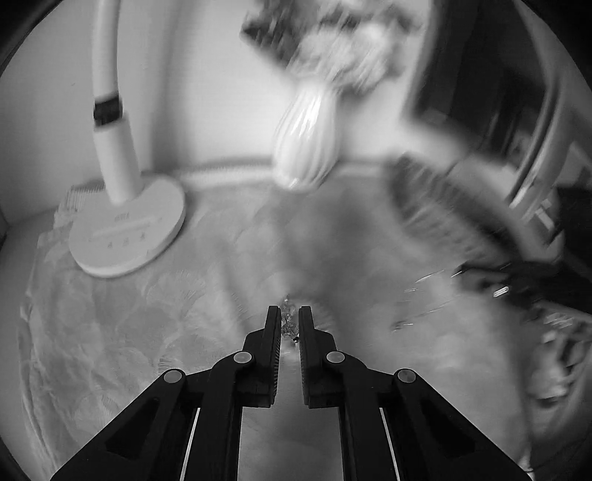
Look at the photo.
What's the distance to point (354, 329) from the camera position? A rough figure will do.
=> ~188 mm
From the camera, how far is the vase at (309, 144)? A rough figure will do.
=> ~254 mm
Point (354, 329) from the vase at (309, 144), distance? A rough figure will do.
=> ~212 mm
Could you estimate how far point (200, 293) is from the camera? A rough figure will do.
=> ~185 mm
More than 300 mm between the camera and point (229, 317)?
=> no
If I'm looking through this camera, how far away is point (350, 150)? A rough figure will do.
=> ~412 mm
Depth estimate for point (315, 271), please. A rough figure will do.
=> ~224 mm
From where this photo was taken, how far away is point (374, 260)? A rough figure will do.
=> ~248 mm
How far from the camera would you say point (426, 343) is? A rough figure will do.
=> ~185 mm
